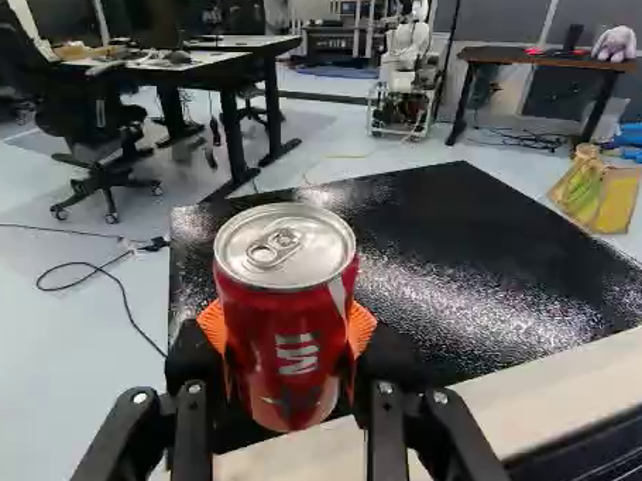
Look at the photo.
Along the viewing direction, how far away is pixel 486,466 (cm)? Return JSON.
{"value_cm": 10.1}

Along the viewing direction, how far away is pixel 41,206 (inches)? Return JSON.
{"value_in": 79.7}

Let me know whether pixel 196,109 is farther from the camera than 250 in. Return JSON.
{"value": false}

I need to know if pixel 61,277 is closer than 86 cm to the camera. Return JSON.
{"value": false}

